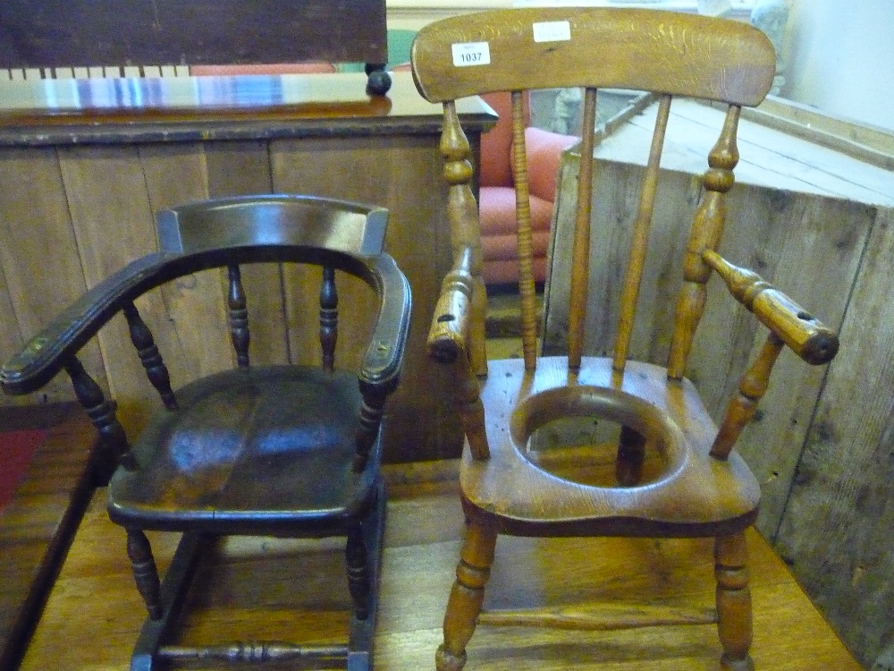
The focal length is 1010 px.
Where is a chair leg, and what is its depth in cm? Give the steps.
Location: (358, 570)
Endpoints: (353, 522), (362, 619)
Apparent size = sqrt((362 - 353)**2 + (619 - 522)**2) = 97 px
True size ~ 10.2 cm
Depth = focal length * true size / apparent size = 1010 * 10.2 / 97 = 106.2 cm
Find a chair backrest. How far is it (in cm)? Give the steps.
Location: (594, 67)
Endpoints: (530, 11), (696, 325)
Apparent size = sqrt((696 - 530)**2 + (325 - 11)**2) = 355 px
True size ~ 39.0 cm
Depth = focal length * true size / apparent size = 1010 * 39.0 / 355 = 111.0 cm
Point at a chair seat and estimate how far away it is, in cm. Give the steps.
Location: (589, 505)
Endpoints: (466, 451), (755, 480)
Apparent size = sqrt((755 - 466)**2 + (480 - 451)**2) = 290 px
True size ~ 29.5 cm
Depth = focal length * true size / apparent size = 1010 * 29.5 / 290 = 102.7 cm
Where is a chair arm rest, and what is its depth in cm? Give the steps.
Location: (388, 327)
Endpoints: (384, 392), (393, 259)
Apparent size = sqrt((393 - 384)**2 + (392 - 259)**2) = 133 px
True size ~ 12.4 cm
Depth = focal length * true size / apparent size = 1010 * 12.4 / 133 = 94.2 cm
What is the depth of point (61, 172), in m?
1.223
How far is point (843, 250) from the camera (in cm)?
117.3
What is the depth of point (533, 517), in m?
0.973
